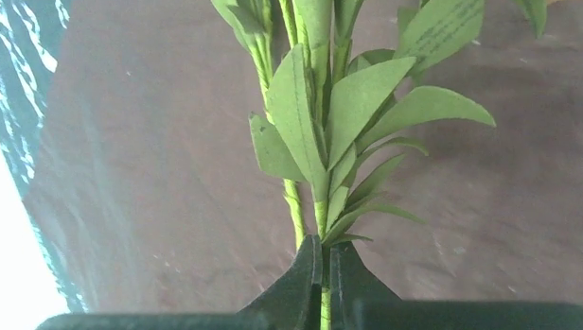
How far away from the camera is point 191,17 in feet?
0.846

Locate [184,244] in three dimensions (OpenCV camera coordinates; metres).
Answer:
(-0.086, 0.065, 0.339)

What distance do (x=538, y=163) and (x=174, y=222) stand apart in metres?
0.266

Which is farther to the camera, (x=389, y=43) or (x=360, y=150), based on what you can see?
(x=389, y=43)

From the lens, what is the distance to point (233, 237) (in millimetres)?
299

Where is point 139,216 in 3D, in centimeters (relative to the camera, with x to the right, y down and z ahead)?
(-12.9, 4.4, 36.5)

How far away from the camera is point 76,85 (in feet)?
1.187

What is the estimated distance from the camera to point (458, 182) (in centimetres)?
18.6

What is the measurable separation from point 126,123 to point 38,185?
21.0 centimetres

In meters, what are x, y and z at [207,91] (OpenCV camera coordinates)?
(-0.052, -0.046, 0.268)

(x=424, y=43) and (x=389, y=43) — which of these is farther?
(x=389, y=43)

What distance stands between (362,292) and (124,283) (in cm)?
39.9

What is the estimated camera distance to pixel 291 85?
0.107 meters

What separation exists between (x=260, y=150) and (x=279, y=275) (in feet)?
0.572

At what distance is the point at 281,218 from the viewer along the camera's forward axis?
263mm

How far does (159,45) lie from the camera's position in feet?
0.929

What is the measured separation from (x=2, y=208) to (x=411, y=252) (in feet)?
1.844

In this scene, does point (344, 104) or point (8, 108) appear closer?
point (344, 104)

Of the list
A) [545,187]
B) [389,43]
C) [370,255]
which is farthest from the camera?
[370,255]

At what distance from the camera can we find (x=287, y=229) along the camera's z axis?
26.3cm

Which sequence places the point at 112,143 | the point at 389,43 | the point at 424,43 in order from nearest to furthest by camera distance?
the point at 424,43
the point at 389,43
the point at 112,143

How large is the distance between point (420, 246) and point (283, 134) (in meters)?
0.129

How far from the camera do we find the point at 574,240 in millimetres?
161
